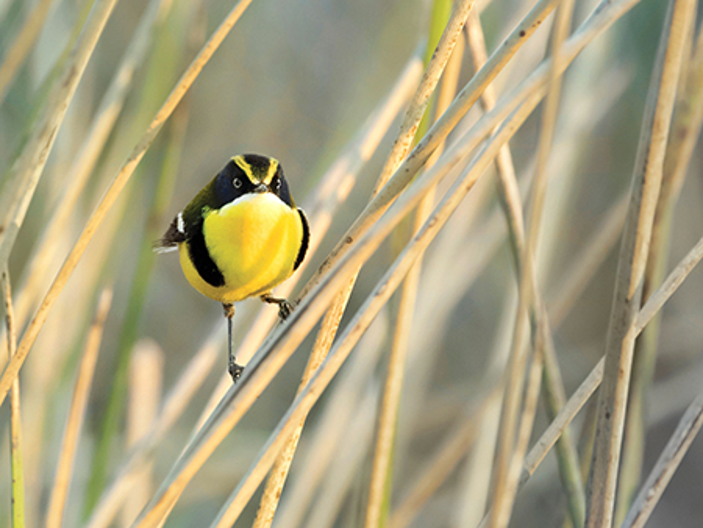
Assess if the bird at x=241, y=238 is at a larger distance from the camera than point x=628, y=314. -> Yes.
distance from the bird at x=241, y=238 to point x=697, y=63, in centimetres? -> Around 14.7 cm.
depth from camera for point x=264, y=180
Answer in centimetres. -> Around 33.3 cm.
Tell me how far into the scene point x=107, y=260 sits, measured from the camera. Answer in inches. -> Around 14.0 in.
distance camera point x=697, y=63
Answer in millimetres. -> Around 287 mm.
